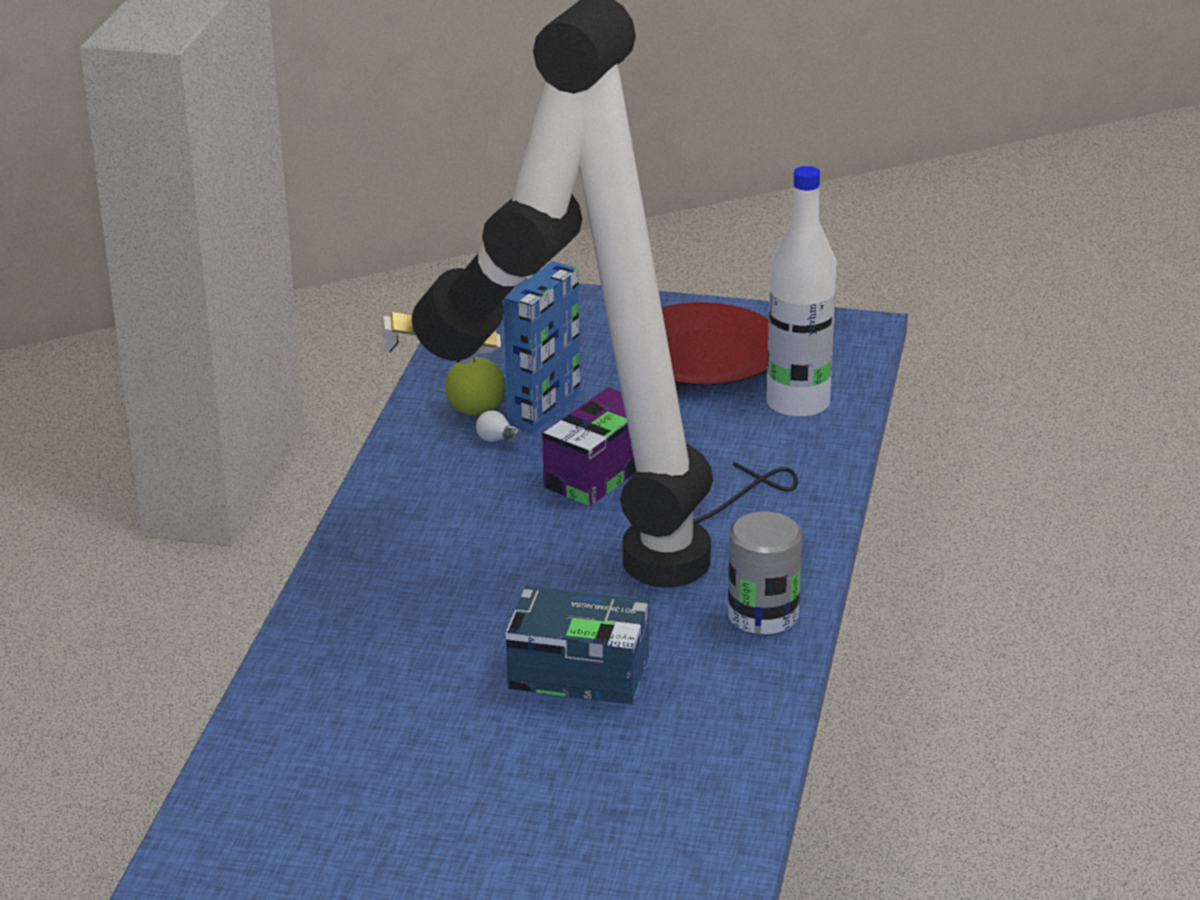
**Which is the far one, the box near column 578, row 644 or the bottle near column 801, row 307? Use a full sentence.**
Depth comparison of the box near column 578, row 644 and the bottle near column 801, row 307: the farther is the bottle.

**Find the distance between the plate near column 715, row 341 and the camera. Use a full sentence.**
In this image, the depth of the plate near column 715, row 341 is roughly 10.2 feet.

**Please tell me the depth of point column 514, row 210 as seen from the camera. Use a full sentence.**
Point column 514, row 210 appears at a camera distance of 8.1 feet.

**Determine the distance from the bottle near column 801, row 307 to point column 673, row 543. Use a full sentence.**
A string stretched from the bottle near column 801, row 307 to point column 673, row 543 would measure 1.3 feet.

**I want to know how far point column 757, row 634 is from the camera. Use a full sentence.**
Relative to the camera, point column 757, row 634 sits at a depth of 8.5 feet.

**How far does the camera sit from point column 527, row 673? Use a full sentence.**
The distance from the camera to point column 527, row 673 is 8.2 feet.

